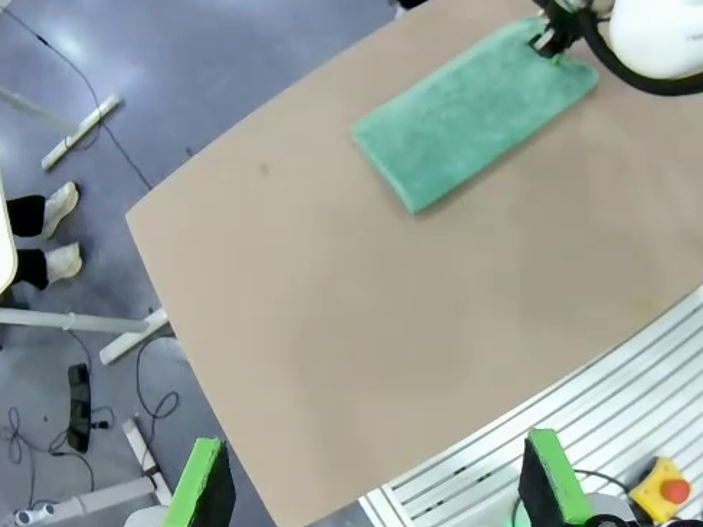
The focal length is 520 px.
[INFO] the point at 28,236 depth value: 1968 mm
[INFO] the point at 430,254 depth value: 713 mm
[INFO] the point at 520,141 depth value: 706 mm
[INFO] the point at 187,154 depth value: 1915 mm
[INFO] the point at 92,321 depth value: 1524 mm
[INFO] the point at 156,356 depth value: 1816 mm
